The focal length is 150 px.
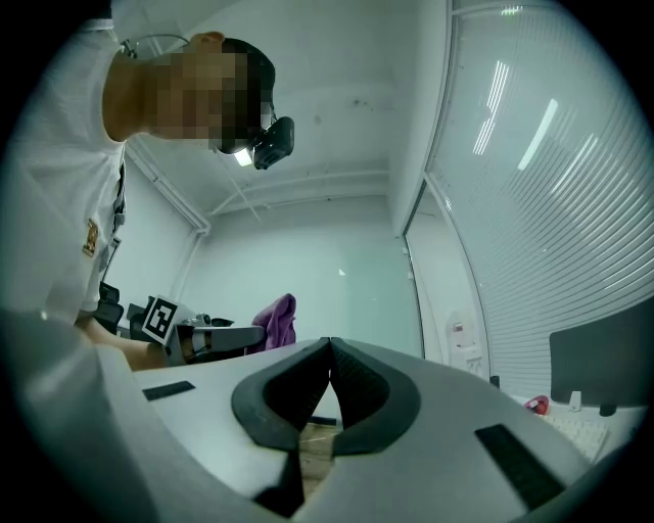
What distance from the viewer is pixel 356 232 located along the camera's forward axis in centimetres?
217.3

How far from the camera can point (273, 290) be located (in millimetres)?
1976

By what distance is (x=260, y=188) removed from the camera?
2.549 meters

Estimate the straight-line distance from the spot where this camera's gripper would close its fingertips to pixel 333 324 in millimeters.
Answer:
1700

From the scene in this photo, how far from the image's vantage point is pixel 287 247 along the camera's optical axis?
2258mm

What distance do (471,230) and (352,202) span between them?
204.7 centimetres

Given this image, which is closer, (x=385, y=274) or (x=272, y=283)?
(x=385, y=274)

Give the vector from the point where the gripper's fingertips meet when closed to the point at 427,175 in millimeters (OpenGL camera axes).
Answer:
(865, 812, -1016)

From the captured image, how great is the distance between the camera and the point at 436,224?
2.282 metres

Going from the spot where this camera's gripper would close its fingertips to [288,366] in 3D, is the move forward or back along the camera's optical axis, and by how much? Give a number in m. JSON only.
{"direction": "back", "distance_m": 0.036}

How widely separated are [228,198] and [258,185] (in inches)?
25.51

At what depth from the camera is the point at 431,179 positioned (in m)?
1.082

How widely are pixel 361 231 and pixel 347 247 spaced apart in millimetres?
333

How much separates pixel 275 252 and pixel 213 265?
1.275 metres

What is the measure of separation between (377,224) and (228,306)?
2.495m

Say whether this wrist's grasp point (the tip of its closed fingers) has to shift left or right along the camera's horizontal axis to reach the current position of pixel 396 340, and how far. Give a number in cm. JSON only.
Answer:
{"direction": "right", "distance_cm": 71.4}

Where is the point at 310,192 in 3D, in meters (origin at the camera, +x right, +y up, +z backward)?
(-0.354, 1.213, -2.576)

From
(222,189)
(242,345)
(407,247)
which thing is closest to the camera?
(242,345)

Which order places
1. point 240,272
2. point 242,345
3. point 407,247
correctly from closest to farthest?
point 242,345 → point 407,247 → point 240,272

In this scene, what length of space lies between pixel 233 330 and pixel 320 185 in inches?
109.33

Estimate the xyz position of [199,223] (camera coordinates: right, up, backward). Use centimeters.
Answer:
(-251.1, 73.2, -240.4)

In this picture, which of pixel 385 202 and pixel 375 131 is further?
pixel 385 202

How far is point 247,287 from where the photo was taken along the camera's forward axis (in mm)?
2054

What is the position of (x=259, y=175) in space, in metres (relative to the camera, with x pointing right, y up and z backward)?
(-1.293, 1.565, -2.445)

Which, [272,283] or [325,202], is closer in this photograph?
[272,283]

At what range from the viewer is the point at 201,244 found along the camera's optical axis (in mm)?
2692

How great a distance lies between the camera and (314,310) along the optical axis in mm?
1781
